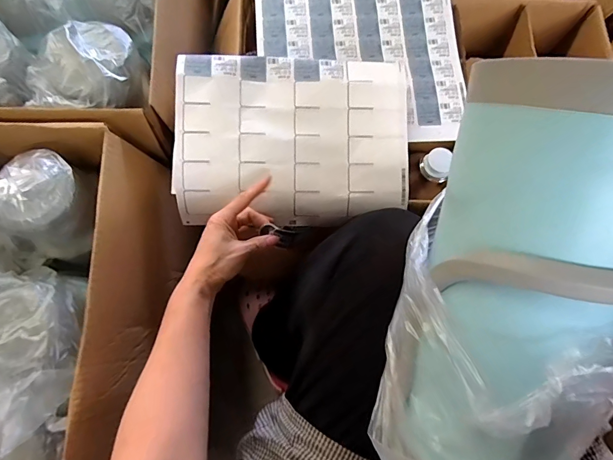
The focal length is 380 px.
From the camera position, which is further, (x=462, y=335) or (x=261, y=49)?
(x=261, y=49)

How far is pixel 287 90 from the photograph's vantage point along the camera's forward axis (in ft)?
1.673

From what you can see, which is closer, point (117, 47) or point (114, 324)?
point (114, 324)

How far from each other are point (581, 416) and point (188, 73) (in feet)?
1.730

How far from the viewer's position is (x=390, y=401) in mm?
321

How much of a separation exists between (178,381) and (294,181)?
0.272m

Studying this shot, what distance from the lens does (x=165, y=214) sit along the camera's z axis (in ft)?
1.741

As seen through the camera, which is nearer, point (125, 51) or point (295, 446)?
point (295, 446)

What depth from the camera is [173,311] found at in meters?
0.398

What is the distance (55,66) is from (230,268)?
34.6cm

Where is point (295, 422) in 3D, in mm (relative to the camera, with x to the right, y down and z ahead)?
(-12, 196, 394)

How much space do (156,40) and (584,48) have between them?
680 millimetres

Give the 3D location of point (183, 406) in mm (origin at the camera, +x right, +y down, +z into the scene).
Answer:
(-114, 163, 357)

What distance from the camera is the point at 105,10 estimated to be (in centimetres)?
54.9

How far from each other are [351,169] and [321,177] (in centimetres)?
4.2

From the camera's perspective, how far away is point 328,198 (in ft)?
1.678

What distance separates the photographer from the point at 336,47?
0.569 metres

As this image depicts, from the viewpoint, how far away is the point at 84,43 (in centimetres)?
48.9

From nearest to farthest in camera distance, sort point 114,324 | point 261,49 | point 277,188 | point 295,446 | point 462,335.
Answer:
point 462,335, point 295,446, point 114,324, point 277,188, point 261,49

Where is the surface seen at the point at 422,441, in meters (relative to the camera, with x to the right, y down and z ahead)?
(0.090, 0.164, 0.301)

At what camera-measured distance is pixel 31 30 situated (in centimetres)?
55.4

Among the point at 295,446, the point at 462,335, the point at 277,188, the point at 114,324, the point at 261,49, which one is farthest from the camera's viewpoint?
the point at 261,49
